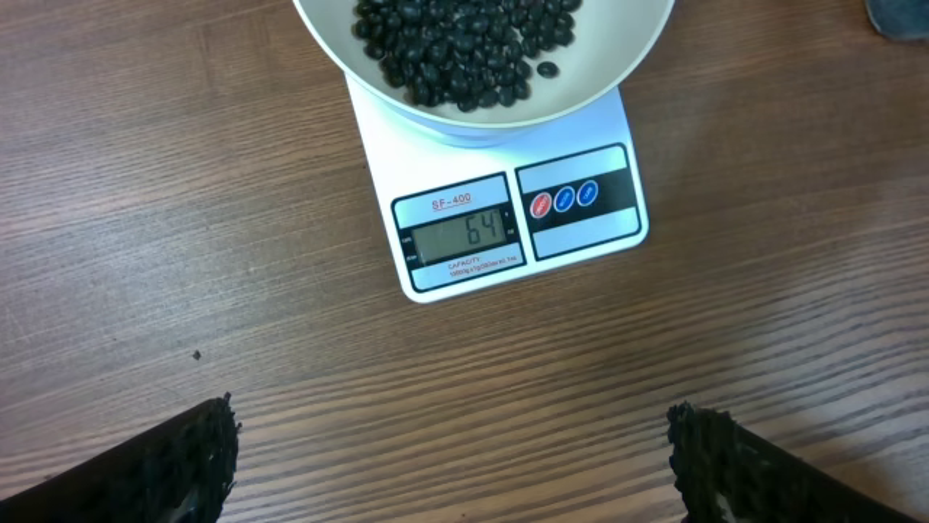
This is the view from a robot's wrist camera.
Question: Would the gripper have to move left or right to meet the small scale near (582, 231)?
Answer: right

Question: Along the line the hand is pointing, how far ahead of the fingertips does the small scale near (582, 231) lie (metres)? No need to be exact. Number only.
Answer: 0.19

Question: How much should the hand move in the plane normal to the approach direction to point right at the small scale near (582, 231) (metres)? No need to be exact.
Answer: right 0.07; down 0.03

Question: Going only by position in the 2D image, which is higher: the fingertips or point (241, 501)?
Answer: the fingertips

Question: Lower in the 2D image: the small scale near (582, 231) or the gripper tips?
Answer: the gripper tips

